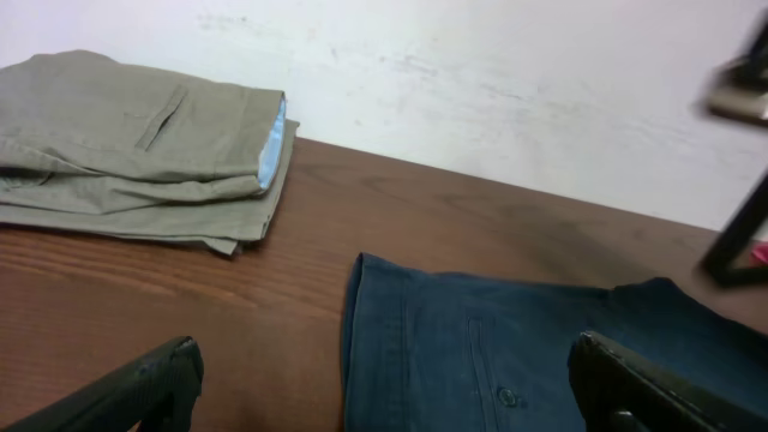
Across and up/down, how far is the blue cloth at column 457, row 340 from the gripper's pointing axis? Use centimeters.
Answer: 6.1 centimeters right / 16.9 centimeters down.
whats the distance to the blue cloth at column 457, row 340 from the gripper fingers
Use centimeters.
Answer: Roughly 25.5 centimeters.
